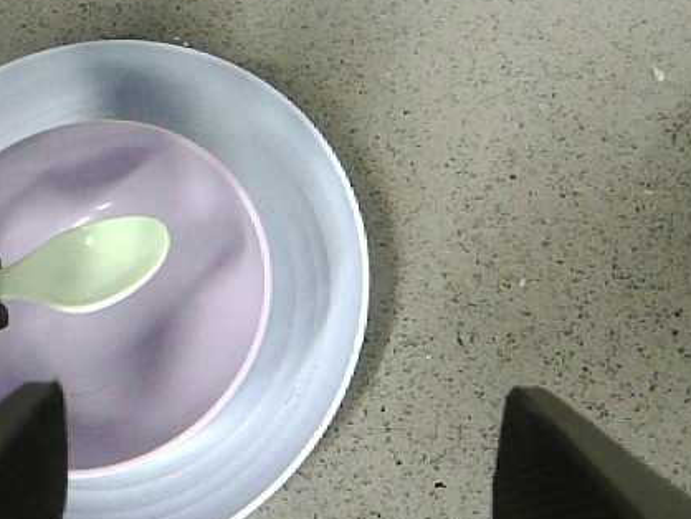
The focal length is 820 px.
the point at (326, 506) distance to camera (m):
0.33
estimated 3D distance, the point at (326, 506) to the point at (390, 352) (m):
0.07
extra depth of the point at (293, 10) over the point at (291, 394) (m):
0.08
line length the point at (293, 10) to the point at (377, 346) (m):
0.18
camera depth of the point at (7, 210) (m):
0.33
distance camera to the point at (45, 366) (m):
0.33
the point at (390, 352) distance from lens (m):
0.35
the point at (377, 346) depth from viewpoint (m):
0.35
